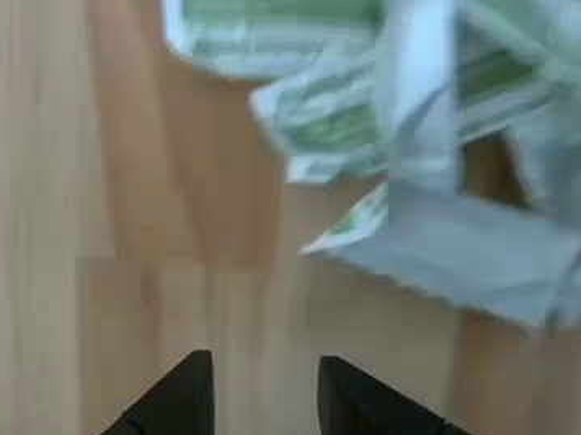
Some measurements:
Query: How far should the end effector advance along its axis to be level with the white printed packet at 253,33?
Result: 1.3 centimeters
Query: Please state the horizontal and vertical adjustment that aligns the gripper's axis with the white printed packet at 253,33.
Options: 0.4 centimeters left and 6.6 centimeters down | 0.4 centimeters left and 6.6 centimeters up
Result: 0.4 centimeters left and 6.6 centimeters up
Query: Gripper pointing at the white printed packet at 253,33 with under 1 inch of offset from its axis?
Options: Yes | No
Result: No
